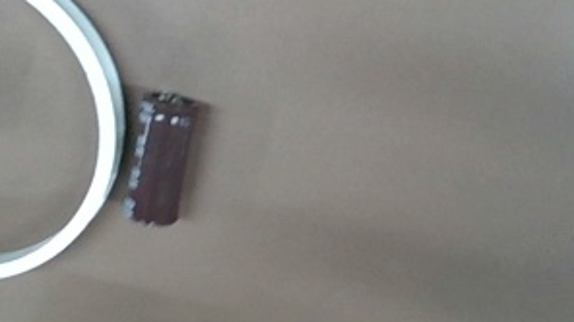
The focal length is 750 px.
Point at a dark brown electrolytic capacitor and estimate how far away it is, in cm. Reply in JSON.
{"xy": [169, 115], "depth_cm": 35.6}
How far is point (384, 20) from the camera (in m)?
0.367
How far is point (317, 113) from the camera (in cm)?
37.9
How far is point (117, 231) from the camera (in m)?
0.399
